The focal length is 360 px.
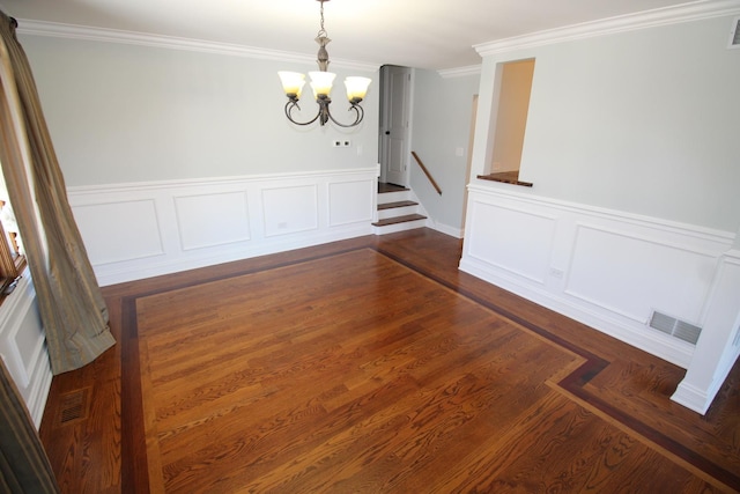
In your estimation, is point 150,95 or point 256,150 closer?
point 150,95

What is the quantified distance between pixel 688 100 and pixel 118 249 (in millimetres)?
5260

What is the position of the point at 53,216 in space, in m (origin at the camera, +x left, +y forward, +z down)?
(2.27, 2.57, -0.22)

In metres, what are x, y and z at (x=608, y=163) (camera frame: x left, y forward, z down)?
(-1.98, 2.96, -0.69)

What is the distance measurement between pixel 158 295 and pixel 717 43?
5.03 m

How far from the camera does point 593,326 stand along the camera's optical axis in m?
3.26

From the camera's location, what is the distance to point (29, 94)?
7.89ft

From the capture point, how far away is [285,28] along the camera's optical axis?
126 inches

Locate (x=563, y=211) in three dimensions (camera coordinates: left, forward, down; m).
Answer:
(-1.81, 3.33, -0.33)

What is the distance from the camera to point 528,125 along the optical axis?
3.48 meters

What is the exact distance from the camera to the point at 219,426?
215 cm

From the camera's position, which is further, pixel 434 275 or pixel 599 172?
pixel 434 275

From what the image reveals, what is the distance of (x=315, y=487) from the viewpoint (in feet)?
5.93

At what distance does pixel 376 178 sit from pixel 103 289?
379cm

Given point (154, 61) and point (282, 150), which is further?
point (282, 150)

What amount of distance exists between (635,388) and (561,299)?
1077 millimetres

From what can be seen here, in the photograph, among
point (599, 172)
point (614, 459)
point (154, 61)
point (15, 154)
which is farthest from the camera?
point (154, 61)

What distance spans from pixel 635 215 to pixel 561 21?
1.67 metres

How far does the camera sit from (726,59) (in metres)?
2.32

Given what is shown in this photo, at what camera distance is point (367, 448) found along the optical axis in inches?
79.8

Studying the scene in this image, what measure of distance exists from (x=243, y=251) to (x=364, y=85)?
3036 millimetres

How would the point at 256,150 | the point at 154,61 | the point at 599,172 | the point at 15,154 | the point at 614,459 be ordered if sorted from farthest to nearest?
the point at 256,150 > the point at 154,61 > the point at 599,172 > the point at 15,154 > the point at 614,459

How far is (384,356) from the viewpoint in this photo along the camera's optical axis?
9.22ft
